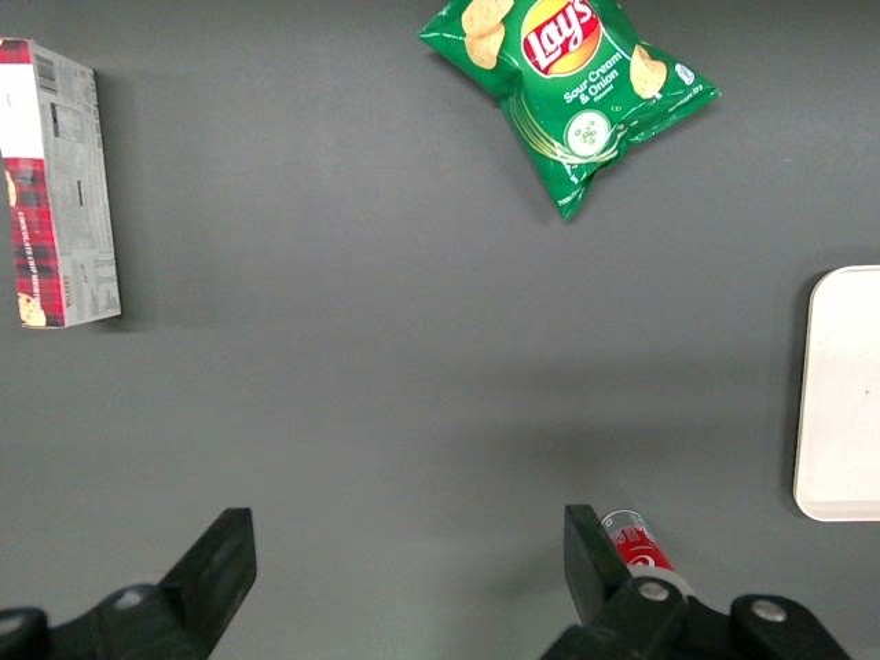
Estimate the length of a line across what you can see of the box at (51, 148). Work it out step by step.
Real span ≈ 23.0 cm
Endpoints: (40, 47), (71, 325)
Span in pixels = √((71 − 40)² + (325 − 47)²) = 280 px
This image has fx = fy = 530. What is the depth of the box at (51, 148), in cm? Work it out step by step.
Depth = focal length × real span ÷ span in pixels = 530 × 23.0 ÷ 280 = 43.5 cm
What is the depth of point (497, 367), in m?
0.545
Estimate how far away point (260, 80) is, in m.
0.498
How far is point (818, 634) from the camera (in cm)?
9.0
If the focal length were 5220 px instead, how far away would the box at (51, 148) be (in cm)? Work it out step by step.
Depth = focal length × real span ÷ span in pixels = 5220 × 23.0 ÷ 280 = 428.8 cm
